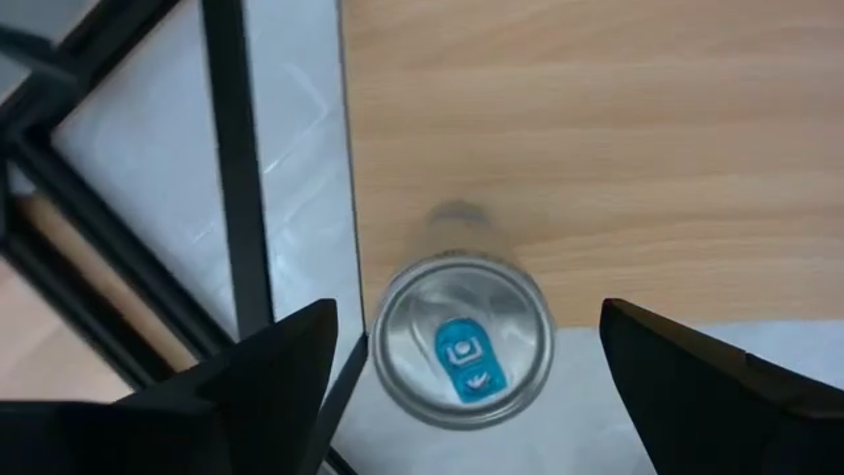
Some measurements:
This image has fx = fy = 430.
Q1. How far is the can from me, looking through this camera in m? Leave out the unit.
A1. 0.111

